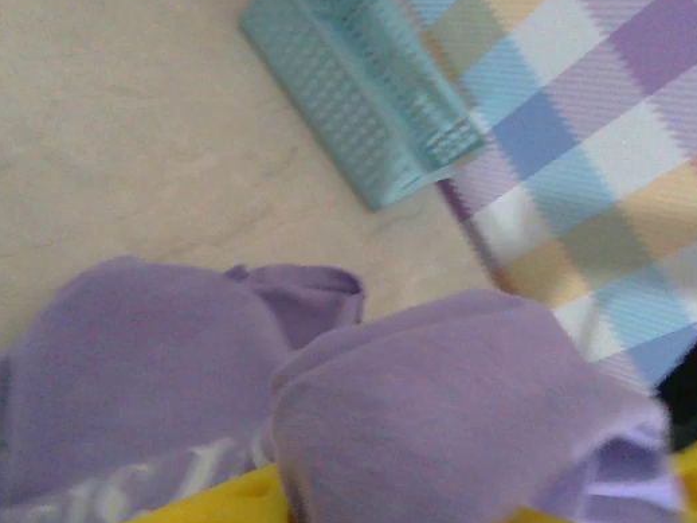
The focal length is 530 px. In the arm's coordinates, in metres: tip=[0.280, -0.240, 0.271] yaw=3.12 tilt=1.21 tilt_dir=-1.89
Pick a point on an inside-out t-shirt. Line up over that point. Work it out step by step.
Inside-out t-shirt: pixel (153, 370)
Going straight down, the gripper lands at: (337, 490)
Offset right in the picture ≈ 0.023 m (measured parallel to the ground, though from here the point appears left of the landing spot)
Offset up in the picture ≈ 0.117 m
Picture right, in the arm's axes = (cos(yaw), sin(yaw)) = (cos(3.12), sin(3.12)) = (-1.000, 0.022)
Picture up, in the arm's axes = (-sin(yaw), cos(yaw)) = (-0.022, -1.000)
Move = offset right * picture right + offset up * picture up = 0.023 * (-1.000, 0.022) + 0.117 * (-0.022, -1.000) = (-0.026, -0.116) m
Goal = tip + move = (0.280, -0.240) + (-0.026, -0.116) = (0.254, -0.356) m
Length of the move = sqrt((-0.026)^2 + (-0.116)^2) = 0.119 m
Lined up already (within 0.02 m)? 0.119 >= 0.02, so no
